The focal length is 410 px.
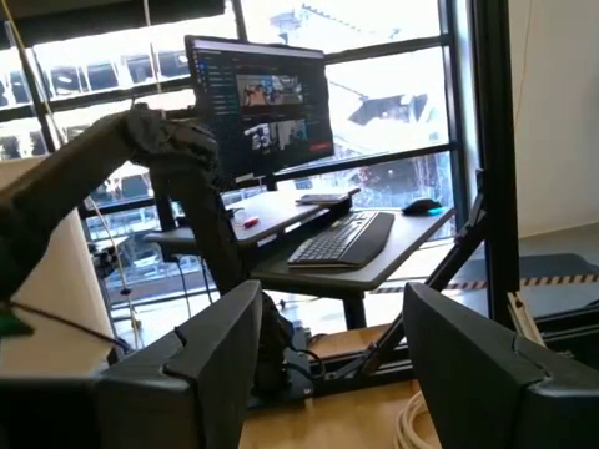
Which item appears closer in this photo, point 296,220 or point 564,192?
point 296,220

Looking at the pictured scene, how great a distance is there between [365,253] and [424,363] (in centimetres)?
87.2

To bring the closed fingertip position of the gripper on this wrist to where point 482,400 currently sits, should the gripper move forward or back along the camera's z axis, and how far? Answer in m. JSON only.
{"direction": "back", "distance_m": 0.040}

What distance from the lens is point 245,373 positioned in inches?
3.35

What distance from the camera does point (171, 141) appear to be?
43.1 cm

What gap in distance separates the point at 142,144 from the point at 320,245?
68.7cm

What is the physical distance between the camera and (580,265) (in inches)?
108.55

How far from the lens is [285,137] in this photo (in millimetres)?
1251

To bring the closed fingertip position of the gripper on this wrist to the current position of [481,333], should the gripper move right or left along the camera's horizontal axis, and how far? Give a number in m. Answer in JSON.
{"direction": "right", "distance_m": 0.025}

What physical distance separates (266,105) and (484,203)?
779 millimetres

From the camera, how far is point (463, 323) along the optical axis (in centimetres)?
7.9

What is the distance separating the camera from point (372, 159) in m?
3.435

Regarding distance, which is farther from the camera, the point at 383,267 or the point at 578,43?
the point at 578,43

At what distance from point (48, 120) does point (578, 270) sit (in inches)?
152.86

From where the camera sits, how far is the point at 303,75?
1.328 metres

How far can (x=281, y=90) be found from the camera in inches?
48.35

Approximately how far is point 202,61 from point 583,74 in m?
3.266

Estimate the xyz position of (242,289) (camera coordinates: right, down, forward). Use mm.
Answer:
(-14, 16, 97)

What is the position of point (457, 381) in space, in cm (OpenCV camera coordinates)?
(3.0, 3.0, 7.8)

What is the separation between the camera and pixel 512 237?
56.1 cm

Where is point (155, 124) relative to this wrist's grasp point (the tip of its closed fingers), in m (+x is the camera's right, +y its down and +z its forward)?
(-0.157, -0.124, 0.304)

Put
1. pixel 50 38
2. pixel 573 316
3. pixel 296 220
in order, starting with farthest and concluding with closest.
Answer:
1. pixel 50 38
2. pixel 296 220
3. pixel 573 316

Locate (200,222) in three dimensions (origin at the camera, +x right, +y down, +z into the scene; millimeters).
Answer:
(-124, -2, 502)

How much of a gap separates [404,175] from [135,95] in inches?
87.98

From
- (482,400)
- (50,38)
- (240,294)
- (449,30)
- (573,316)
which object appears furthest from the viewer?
(449,30)

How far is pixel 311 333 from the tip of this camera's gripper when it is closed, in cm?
69.5

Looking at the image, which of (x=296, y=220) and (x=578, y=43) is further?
(x=578, y=43)
